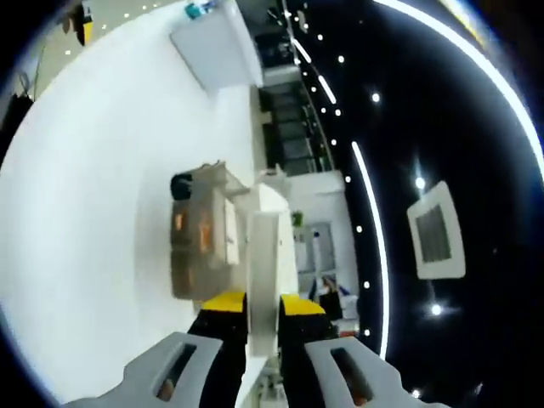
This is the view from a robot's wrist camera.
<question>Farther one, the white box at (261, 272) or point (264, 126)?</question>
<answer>Point (264, 126).</answer>
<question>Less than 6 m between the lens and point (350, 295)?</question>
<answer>Yes.</answer>
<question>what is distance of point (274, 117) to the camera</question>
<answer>~5.49 m.</answer>
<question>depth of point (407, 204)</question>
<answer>~2.28 m.</answer>
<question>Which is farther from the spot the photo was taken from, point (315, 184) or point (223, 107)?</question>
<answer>Point (315, 184).</answer>
